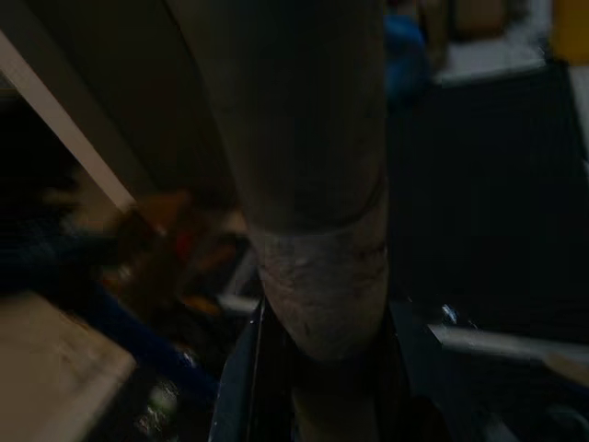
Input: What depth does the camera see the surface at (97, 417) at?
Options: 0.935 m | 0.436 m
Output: 0.935 m
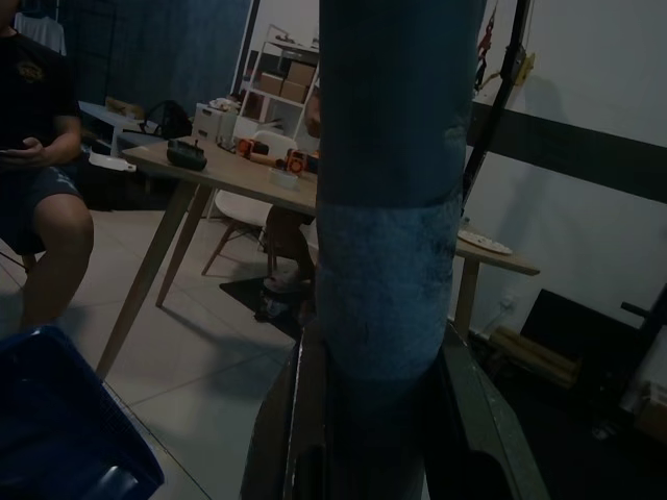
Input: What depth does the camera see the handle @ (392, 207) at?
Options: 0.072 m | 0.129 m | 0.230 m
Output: 0.072 m
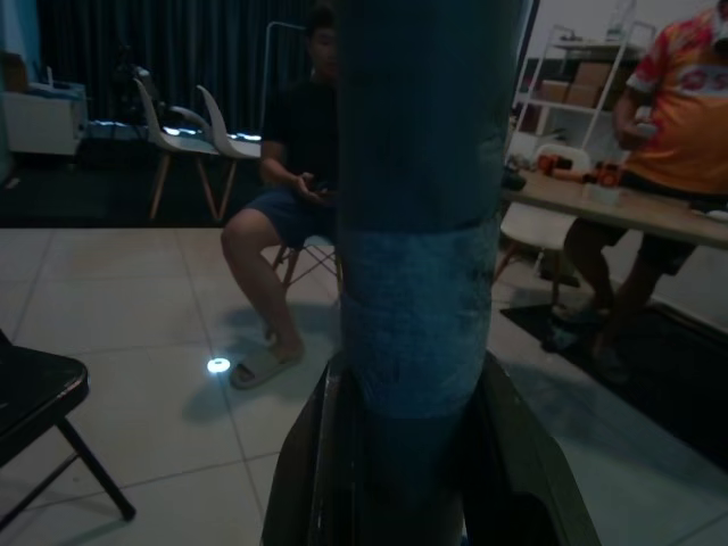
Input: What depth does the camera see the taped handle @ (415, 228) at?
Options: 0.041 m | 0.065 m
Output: 0.065 m
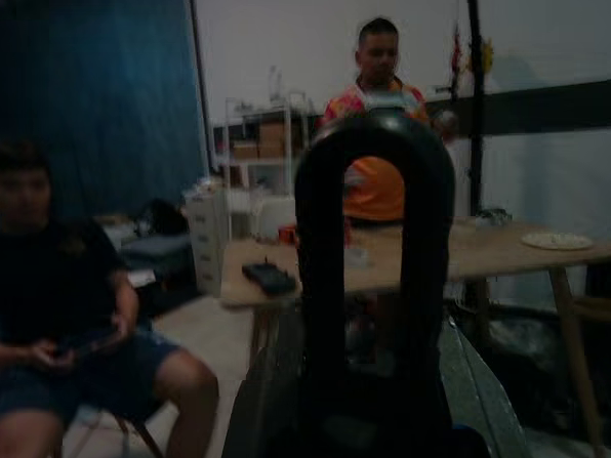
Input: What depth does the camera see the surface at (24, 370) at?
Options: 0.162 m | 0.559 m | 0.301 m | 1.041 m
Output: 1.041 m
